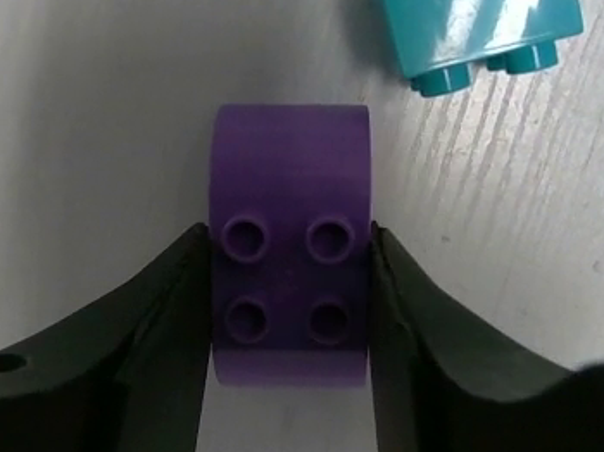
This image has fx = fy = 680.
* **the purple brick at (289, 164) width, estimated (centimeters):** 2.9
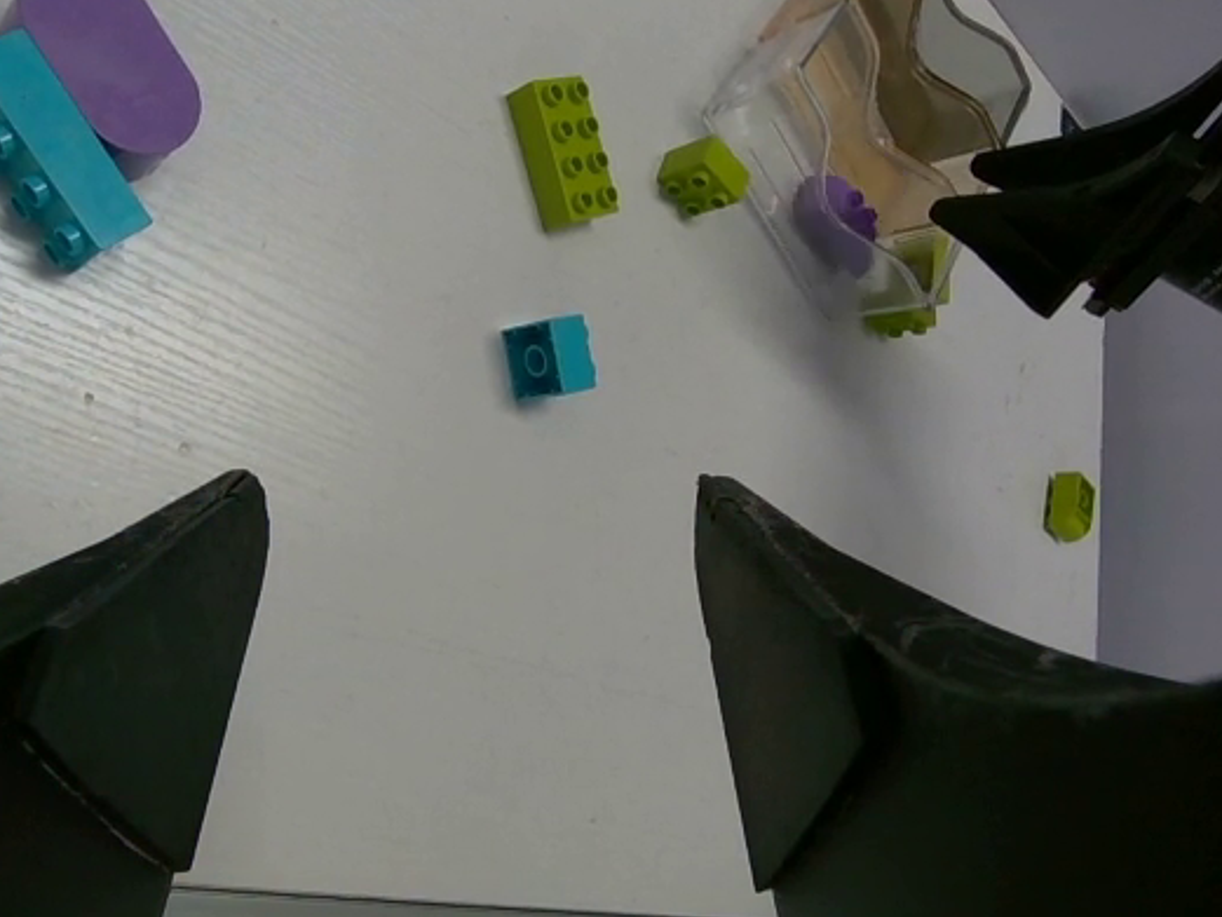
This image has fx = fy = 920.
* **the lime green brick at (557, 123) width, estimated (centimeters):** 3.5
